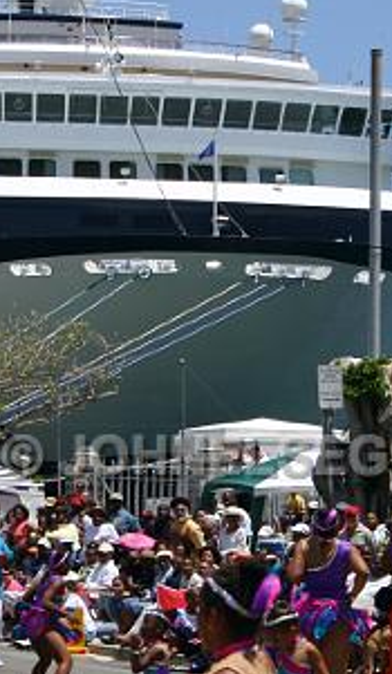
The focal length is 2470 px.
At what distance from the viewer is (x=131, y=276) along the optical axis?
4702 centimetres

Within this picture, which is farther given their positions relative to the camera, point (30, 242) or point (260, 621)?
point (30, 242)

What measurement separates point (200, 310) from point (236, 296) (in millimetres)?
740

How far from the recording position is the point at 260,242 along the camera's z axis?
47.5 meters

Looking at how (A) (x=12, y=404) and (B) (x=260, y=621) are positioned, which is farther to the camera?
(A) (x=12, y=404)

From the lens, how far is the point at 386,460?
2781 centimetres

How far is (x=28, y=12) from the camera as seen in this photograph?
5822 centimetres

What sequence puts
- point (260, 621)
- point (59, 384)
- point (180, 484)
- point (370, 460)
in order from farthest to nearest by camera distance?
point (59, 384) → point (180, 484) → point (370, 460) → point (260, 621)

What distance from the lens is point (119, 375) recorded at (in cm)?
4721

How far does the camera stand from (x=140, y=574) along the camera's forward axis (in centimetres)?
2649

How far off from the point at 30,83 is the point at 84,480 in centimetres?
1251

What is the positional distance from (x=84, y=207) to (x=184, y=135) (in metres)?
2.93

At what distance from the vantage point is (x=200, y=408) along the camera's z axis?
48726mm

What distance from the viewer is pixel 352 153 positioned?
52.2 m

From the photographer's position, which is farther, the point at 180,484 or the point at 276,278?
the point at 276,278

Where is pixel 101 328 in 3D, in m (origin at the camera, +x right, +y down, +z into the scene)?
(-1.82, -0.17, 47.89)

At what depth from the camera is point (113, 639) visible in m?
26.5

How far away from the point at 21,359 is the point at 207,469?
8536 millimetres

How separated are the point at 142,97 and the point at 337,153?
4338 mm

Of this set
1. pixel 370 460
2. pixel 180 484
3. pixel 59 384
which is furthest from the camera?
pixel 59 384

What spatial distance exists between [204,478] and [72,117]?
1500cm

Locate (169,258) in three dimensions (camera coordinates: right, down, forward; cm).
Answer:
(-51, -149, 4701)

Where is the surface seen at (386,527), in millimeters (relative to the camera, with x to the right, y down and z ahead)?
(1940, 1938, 25047)
